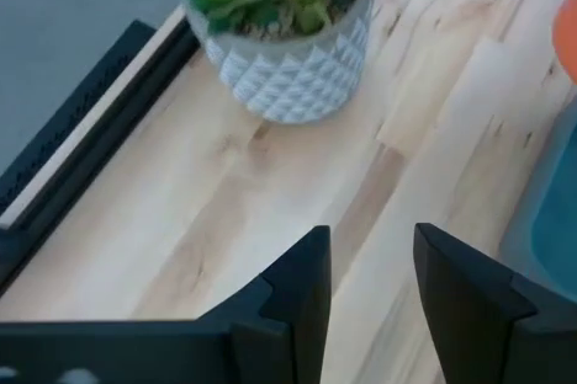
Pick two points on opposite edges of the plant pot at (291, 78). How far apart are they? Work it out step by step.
Real span: about 11.5 cm
Edges: (211, 61), (365, 53)
Apparent span = sqrt((365 - 211)^2 + (61 - 53)^2) = 154 px
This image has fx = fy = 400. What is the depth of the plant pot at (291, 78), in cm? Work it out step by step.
Distance = focal length * real span / apparent span = 400 * 11.5 / 154 = 29.9 cm
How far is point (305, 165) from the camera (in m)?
0.356
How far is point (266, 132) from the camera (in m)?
0.364
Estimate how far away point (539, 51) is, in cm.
39.5
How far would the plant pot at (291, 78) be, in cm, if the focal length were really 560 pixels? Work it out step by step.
Distance = focal length * real span / apparent span = 560 * 11.5 / 154 = 41.8 cm
